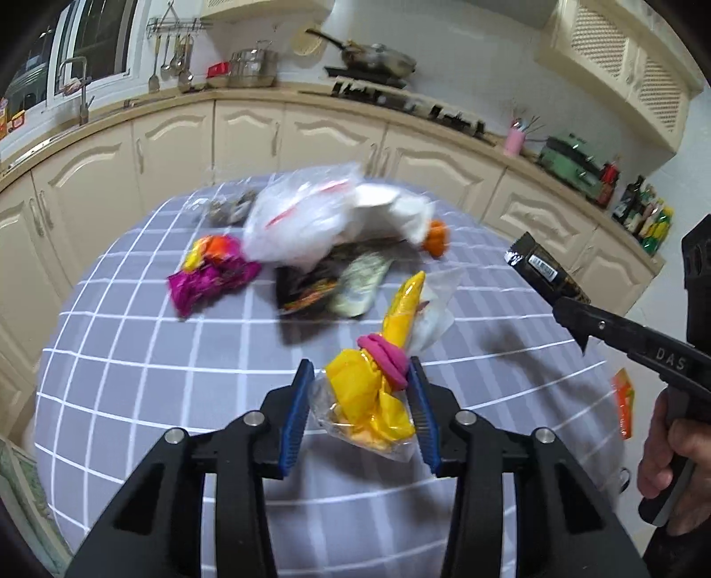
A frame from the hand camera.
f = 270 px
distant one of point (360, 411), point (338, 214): point (338, 214)
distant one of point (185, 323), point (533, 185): point (533, 185)
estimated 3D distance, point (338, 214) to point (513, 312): 19.4 cm
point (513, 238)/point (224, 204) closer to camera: point (224, 204)
